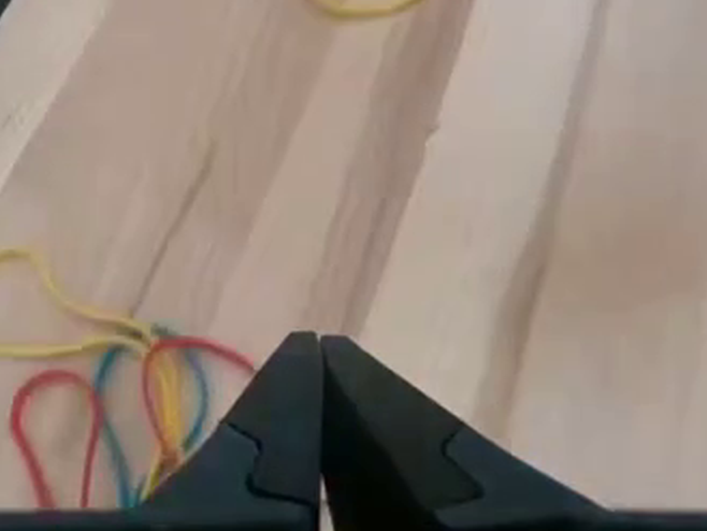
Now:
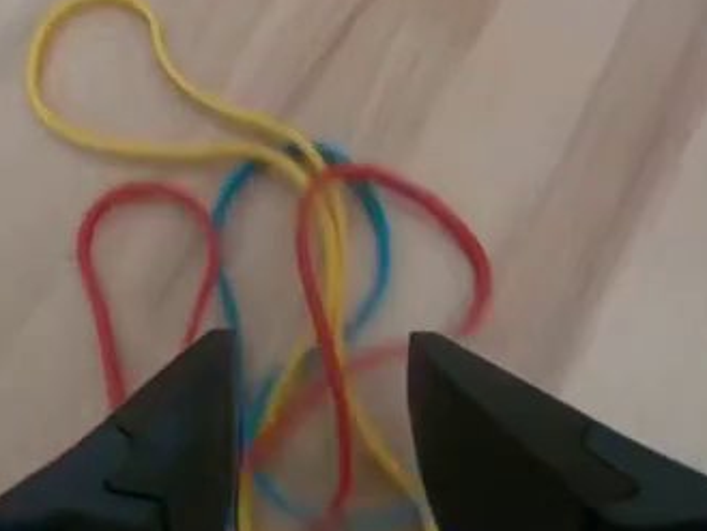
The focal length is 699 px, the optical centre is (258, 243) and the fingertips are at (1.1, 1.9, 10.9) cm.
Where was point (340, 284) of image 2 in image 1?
[176, 416]
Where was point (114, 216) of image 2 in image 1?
[32, 397]
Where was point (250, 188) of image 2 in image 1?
[115, 363]
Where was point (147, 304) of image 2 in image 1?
[59, 451]
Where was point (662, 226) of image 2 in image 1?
[370, 339]
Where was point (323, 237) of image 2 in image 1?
[160, 386]
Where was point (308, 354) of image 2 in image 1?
[162, 464]
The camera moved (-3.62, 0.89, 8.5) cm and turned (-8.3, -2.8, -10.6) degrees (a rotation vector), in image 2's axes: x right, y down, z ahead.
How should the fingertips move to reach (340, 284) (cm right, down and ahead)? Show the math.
Same point in image 1: (176, 416)
Lens distortion: small
Without the rotation = (176, 416) rotated by (8.3, 2.8, 10.6) degrees = (191, 297)
Shift in x = 191 − 340 = -149 px
Pixels from centre = 191 − 258 = -67 px
Depth = (focal length × move right − pixels from centre × move ahead) / shift = (699 × (-3.62) − (-67) × 8.5) / (-149) = (-2530.38 − (-569.5)) / (-149) = -1960.88 / (-149) = 13.2 cm
Right of the camera = (x − centre x) × depth / focal length = (340 − 258) × 13.2 / 699 = 1.5 cm
Down from the camera = (y − centre y) × depth / focal length = (284 − 243) × 13.2 / 699 = 0.8 cm
From the fingertips = (right, down, depth) − fingertips = (1.5, 0.8, 13.2) − (1.1, 1.9, 10.9) = (0.4, -1.1, 2.3) cm
If I closed now, would that point be between the fingertips? no
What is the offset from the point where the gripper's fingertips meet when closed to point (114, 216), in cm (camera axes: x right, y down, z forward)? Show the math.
Same point in image 1: (32, 397)
Lens distortion: small
Without the rotation = (32, 397) rotated by (8.3, 2.8, 10.6) degrees = (58, 253)
Shift in x = 58 − 114 = -56 px
Pixels from centre = 58 − 258 = -200 px
Depth = (focal length × move right − pixels from centre × move ahead) / shift = (699 × (-3.62) − (-200) × 8.5) / (-56) = (-2530.38 − (-1700)) / (-56) = -830.38 / (-56) = 14.8 cm
Right of the camera = (x − centre x) × depth / focal length = (114 − 258) × 14.8 / 699 = -3.0 cm
Down from the camera = (y − centre y) × depth / focal length = (216 − 243) × 14.8 / 699 = -0.6 cm
From the fingertips = (right, down, depth) − fingertips = (-3.0, -0.6, 14.8) − (1.1, 1.9, 10.9) = (-4.1, -2.5, 3.9) cm
If I closed now, would that point be between the fingertips? no
